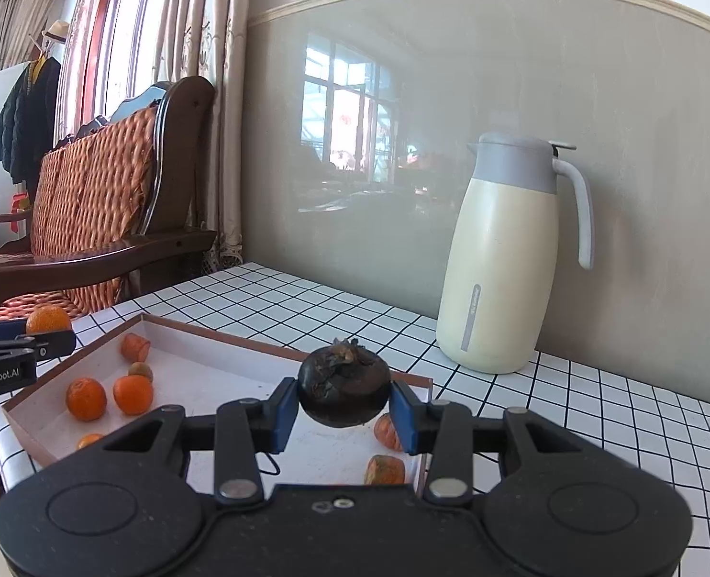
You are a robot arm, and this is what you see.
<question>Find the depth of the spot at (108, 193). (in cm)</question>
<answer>About 68.7 cm.</answer>
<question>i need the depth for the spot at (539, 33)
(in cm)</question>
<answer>About 36.3 cm.</answer>
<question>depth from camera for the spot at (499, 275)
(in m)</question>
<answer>About 0.362 m.</answer>
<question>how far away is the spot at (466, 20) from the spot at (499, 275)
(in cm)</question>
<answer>About 40.3 cm.</answer>
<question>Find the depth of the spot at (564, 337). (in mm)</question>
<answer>About 459 mm.</answer>
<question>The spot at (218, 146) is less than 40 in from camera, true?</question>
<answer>Yes.</answer>
